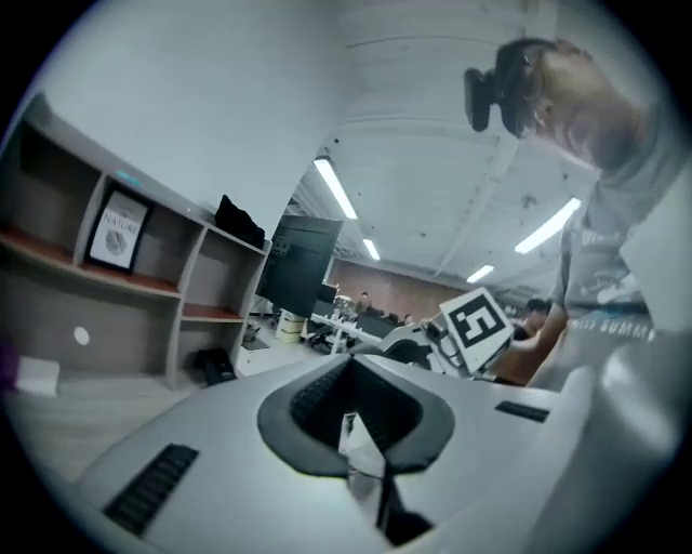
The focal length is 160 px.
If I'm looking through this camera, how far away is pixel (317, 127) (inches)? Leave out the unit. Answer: 29.3
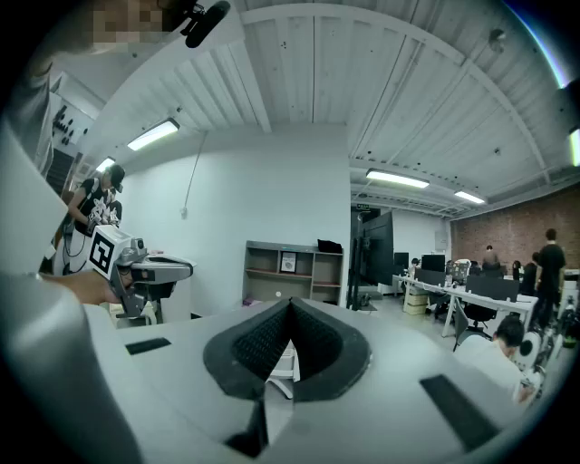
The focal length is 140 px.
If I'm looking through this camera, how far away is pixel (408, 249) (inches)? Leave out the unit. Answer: 133.5
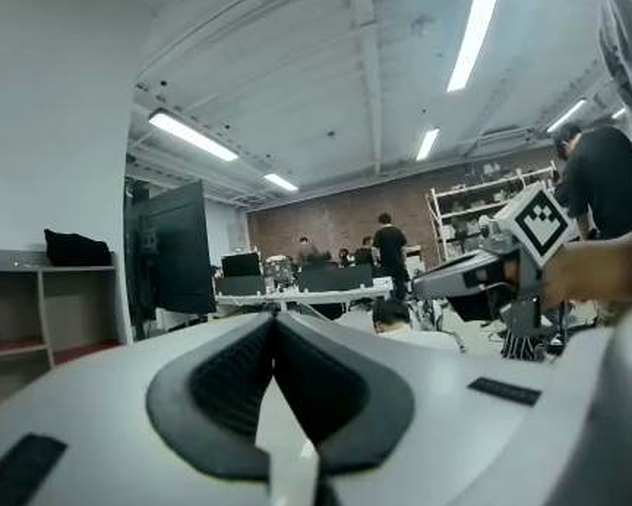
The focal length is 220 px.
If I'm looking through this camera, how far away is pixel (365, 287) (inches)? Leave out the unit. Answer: 91.7
